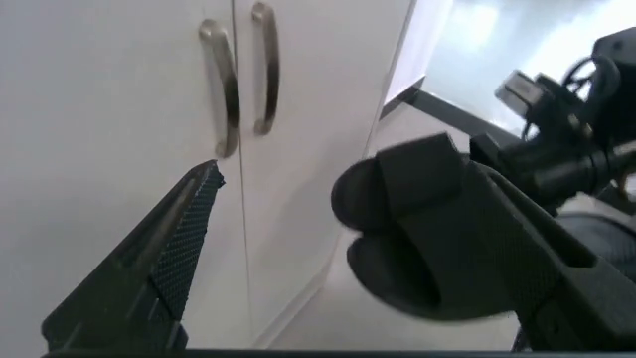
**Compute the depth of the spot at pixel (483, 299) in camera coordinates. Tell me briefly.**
Approximately 26.6 cm.

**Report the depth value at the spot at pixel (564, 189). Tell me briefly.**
27.3 cm or so.

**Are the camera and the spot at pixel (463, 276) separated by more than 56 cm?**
No.

